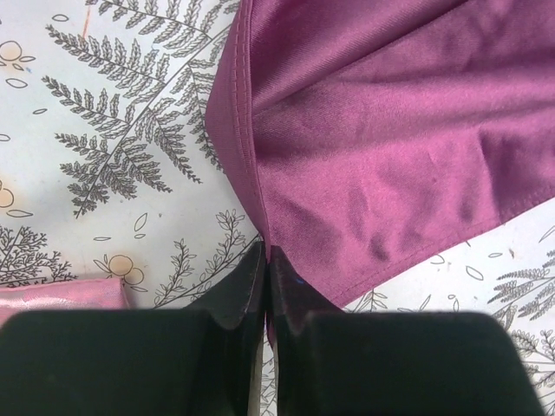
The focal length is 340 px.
Tell me the distance from the viewpoint to the spot at pixel (494, 137). Measure in mm. Just the number.
151

For this image, determine the depth of the spot at pixel (362, 127). Measure in mm. Just the number.
143

Quick one: depth of the spot at pixel (247, 101) (mm)? Just the number.
124

Has the spot at pixel (439, 230) got more than 73mm of space between it and the camera?
yes

Could you estimate how far the spot at pixel (457, 30) is from the camera (mm)? Just the number.
139

How far off is the spot at pixel (314, 146) from whoever took this picture (mm)? Just the number.
143

